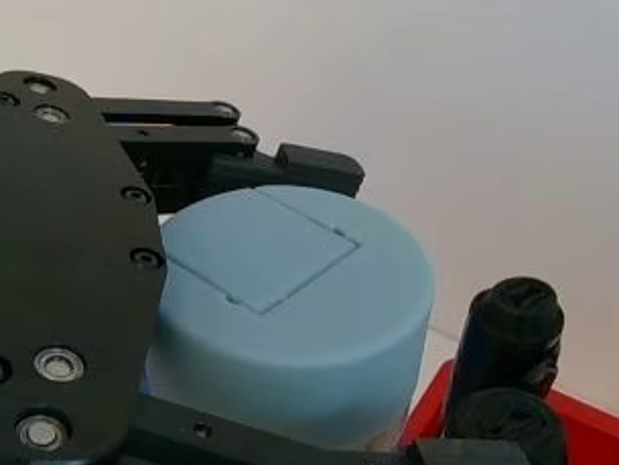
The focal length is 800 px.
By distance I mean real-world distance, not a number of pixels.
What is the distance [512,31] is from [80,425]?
15.97 inches

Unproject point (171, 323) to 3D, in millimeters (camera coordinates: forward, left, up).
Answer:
(122, 21, -14)

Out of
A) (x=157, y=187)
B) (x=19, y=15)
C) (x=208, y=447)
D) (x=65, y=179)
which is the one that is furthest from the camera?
(x=19, y=15)

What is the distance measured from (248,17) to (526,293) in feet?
0.925

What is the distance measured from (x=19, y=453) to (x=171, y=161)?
82mm

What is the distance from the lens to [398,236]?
0.141 meters

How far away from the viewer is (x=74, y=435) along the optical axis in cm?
8.4

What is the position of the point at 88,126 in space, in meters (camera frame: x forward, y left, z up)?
(0.135, 0.038, 0.018)

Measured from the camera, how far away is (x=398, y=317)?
129mm

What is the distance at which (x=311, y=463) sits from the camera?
0.105 m

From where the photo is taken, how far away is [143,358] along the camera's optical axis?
0.317ft

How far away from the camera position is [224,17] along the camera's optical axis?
529 millimetres

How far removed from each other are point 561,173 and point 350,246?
356 mm

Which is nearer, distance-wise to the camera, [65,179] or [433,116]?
[65,179]

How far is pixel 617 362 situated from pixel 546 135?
0.491 ft

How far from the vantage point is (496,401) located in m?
0.270

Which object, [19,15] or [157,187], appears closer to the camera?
[157,187]

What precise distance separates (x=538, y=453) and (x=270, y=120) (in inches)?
13.49

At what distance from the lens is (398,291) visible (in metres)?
0.130

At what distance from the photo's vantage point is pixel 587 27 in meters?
0.424

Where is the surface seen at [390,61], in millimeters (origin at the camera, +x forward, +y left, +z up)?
(488, -48, 103)

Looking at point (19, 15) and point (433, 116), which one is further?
point (19, 15)

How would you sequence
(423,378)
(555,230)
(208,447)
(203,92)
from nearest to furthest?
(208,447) < (555,230) < (423,378) < (203,92)
